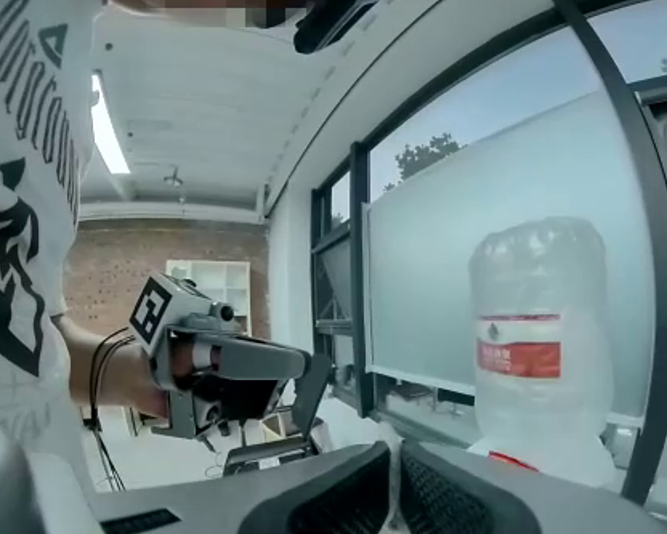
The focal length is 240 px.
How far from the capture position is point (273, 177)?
3055 mm

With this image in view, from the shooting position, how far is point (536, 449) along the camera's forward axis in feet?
0.731

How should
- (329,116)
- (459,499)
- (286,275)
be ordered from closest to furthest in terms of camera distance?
(459,499) → (329,116) → (286,275)

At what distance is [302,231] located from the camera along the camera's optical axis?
2.717m

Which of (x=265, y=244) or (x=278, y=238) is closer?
(x=278, y=238)

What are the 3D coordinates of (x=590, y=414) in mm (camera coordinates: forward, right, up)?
(184, 374, -203)

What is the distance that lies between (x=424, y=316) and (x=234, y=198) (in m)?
3.087

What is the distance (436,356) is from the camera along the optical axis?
3.740ft

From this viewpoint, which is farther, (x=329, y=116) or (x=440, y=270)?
(x=329, y=116)

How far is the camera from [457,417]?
1077 mm

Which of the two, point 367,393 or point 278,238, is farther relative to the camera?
point 278,238

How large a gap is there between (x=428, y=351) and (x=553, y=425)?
1032 millimetres

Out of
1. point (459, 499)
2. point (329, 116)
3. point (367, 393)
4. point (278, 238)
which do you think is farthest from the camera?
point (278, 238)

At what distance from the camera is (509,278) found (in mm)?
330

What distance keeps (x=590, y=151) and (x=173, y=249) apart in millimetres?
3908

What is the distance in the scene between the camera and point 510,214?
864 millimetres

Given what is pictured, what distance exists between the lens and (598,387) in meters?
0.196

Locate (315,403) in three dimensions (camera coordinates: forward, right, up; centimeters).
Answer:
(95.8, -10.2, -58.1)

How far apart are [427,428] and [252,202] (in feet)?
11.162

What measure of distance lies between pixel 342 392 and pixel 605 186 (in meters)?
2.300

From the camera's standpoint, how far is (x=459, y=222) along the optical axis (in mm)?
1109

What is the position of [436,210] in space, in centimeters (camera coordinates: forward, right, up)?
(125.2, 54.4, 32.4)

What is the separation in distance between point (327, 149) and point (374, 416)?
224.9 centimetres
